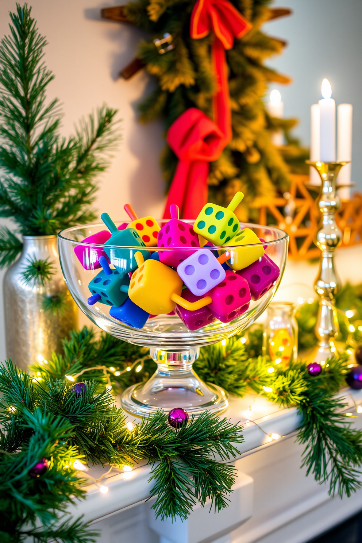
Between the silver textured vase seen at 32,308 and the yellow dreidel seen at 160,288, the lens is nearest to the yellow dreidel.
In this image, the depth of the red ribbon bow seen at 192,161 is roughly 86.0 cm.
Along the camera's viewing axis, the white pillar candle seen at 345,147 is 85.1 cm out.
The distance between the lens and the glass pedestal bowl is 71.0 cm.
A straight line from the yellow dreidel seen at 160,288 to the point at 260,272 would be 9.5 cm long.
Given the point at 161,289 and the brass candlestick holder seen at 327,260, the farther one from the lens is the brass candlestick holder seen at 327,260.
The depth of the point at 260,272 is 63.5 cm.
The point at 229,16 is at a depth of 85.2 cm.
